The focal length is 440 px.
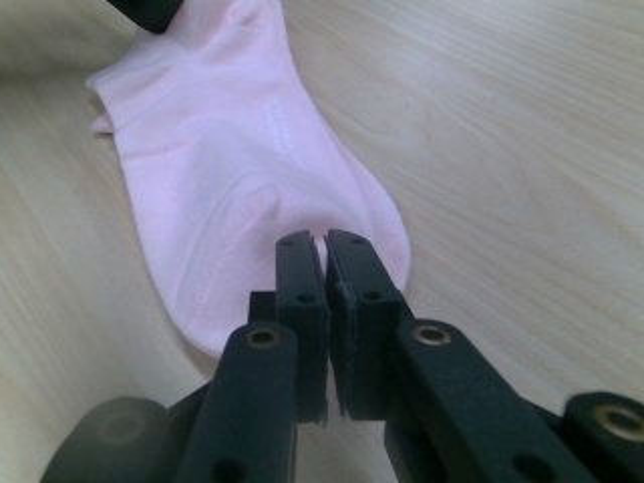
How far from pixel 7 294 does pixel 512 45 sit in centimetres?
23.2

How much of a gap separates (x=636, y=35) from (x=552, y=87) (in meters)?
0.055

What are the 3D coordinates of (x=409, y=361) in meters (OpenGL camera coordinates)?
(0.013, -0.018, -0.066)

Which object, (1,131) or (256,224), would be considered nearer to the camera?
(256,224)

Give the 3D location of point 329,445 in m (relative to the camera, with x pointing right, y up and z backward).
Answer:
(0.002, -0.053, -0.114)

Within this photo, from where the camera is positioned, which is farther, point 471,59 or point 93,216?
point 471,59

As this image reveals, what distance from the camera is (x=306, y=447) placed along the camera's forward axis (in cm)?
11.4

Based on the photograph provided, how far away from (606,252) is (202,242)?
0.125 m

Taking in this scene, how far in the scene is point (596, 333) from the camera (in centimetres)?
13.0

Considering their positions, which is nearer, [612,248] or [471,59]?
[612,248]

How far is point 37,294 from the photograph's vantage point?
0.141m

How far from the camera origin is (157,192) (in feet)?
0.522

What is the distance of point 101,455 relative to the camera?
4.9 cm

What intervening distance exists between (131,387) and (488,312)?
4.20 inches

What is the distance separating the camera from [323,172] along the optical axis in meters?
0.160

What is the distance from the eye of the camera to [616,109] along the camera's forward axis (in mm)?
180

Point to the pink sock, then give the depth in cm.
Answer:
(228, 151), 16.4 cm

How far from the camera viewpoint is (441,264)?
143mm
